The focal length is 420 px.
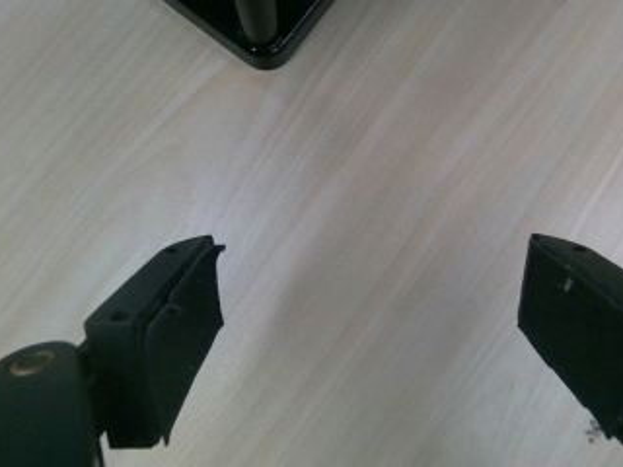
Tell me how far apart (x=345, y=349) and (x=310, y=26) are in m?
0.148

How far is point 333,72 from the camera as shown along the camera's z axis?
0.197 metres

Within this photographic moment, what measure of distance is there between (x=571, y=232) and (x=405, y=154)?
0.286 ft

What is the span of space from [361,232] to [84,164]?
12.8 centimetres

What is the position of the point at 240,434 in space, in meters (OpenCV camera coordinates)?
(-0.031, 0.089, 0.187)

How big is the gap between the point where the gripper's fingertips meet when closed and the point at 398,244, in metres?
0.085

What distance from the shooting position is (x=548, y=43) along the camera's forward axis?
0.655 ft

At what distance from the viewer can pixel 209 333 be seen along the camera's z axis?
0.094 metres

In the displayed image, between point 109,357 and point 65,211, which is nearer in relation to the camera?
point 109,357

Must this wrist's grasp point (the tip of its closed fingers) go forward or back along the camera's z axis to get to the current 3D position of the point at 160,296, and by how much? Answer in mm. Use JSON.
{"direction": "back", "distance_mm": 39}

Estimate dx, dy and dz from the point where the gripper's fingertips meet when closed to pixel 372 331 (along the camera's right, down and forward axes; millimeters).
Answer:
(13, 37, 78)

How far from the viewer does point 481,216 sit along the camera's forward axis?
194mm

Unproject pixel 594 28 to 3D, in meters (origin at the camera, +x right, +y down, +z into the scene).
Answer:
(0.140, -0.101, 0.201)

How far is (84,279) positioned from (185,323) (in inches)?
5.17

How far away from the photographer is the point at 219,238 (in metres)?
0.192

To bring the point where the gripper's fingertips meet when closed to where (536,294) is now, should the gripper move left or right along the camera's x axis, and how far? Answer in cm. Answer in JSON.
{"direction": "right", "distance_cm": 3.5}

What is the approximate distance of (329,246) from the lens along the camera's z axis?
193mm

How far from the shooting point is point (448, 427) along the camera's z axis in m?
0.189

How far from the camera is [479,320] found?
19.2 centimetres

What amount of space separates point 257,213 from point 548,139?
142mm

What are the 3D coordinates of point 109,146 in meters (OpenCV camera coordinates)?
(-0.090, -0.039, 0.193)

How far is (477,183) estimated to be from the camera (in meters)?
0.195

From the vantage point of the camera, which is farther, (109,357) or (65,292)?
(65,292)

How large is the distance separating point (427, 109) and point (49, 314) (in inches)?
7.59
